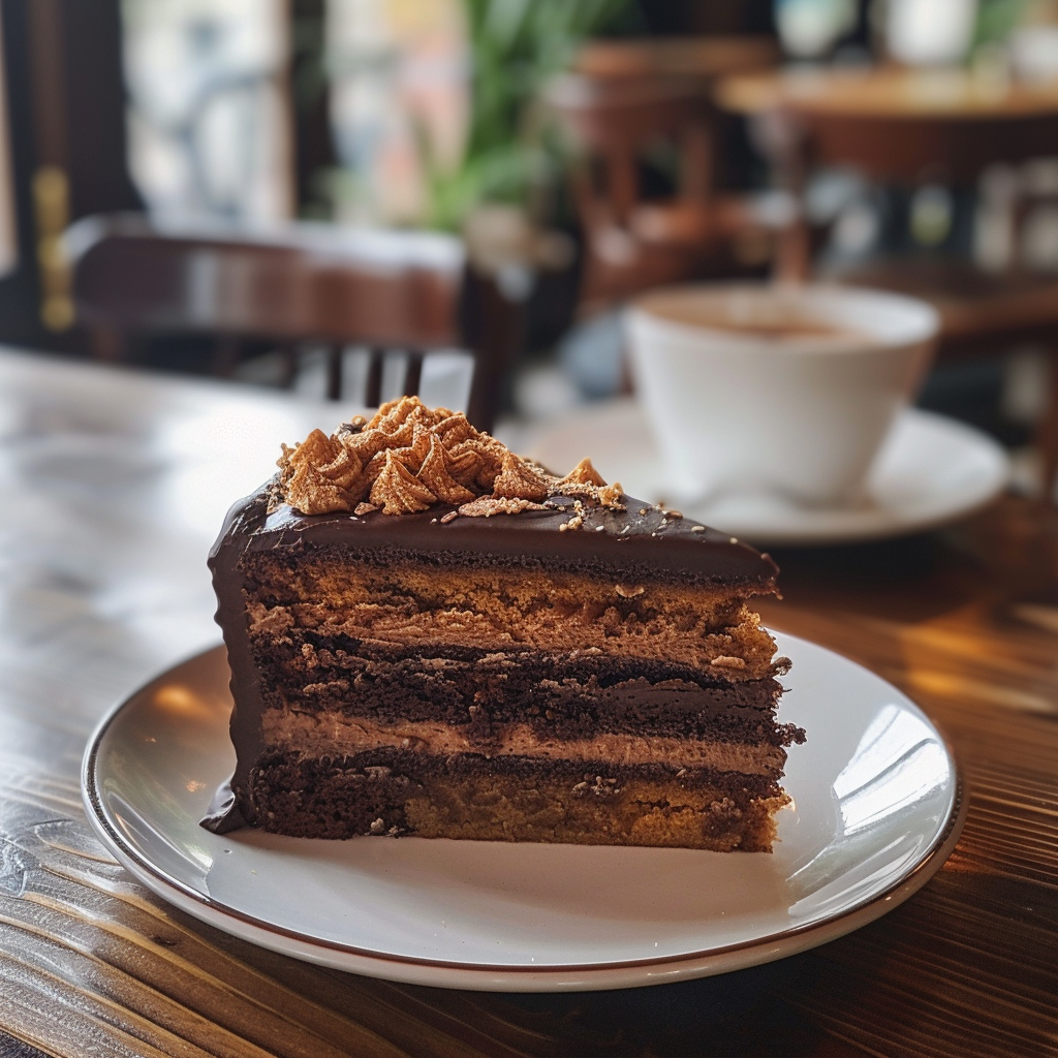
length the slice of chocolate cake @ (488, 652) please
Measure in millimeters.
127

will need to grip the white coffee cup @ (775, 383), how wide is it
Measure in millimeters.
86

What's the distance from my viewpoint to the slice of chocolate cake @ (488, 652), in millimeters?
409

